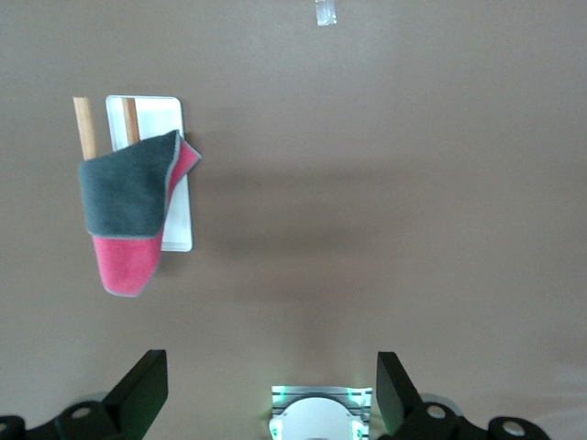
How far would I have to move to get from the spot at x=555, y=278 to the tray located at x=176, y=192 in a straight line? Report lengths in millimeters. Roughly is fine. approx. 637 millimeters
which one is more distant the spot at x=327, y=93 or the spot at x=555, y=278 the spot at x=555, y=278
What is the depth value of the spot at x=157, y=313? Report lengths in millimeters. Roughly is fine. approx. 627 millimeters
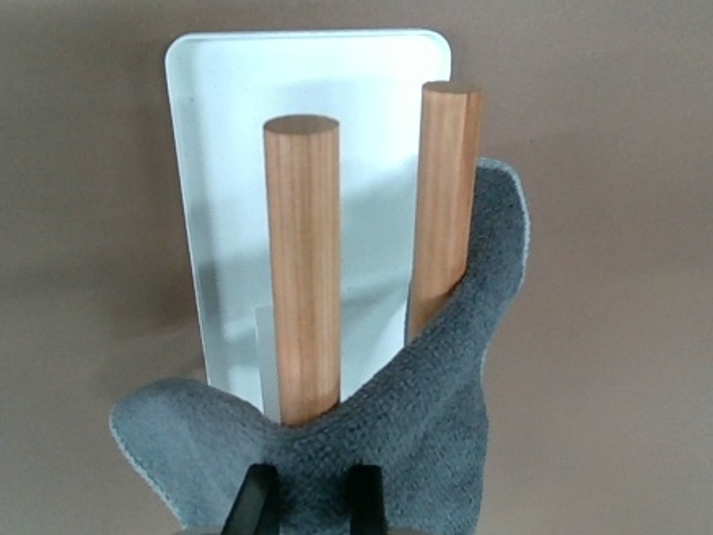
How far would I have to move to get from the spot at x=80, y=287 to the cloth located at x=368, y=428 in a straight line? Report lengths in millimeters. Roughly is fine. approx. 161 millimeters
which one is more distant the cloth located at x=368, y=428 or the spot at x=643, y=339 the spot at x=643, y=339
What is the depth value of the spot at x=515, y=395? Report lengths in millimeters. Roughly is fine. approx. 336 millimeters
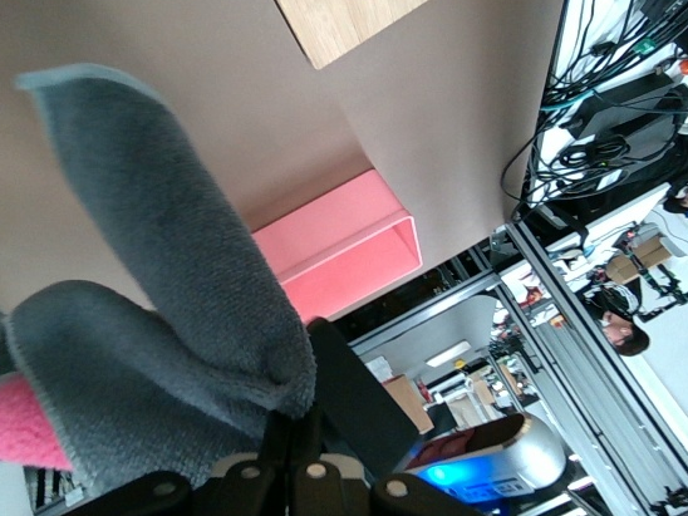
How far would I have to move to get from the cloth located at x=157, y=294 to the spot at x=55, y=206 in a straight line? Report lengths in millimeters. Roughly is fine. approx. 420 millimeters
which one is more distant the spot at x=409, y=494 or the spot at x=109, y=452 the spot at x=109, y=452
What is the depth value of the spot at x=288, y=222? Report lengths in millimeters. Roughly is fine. approx. 754 millimeters
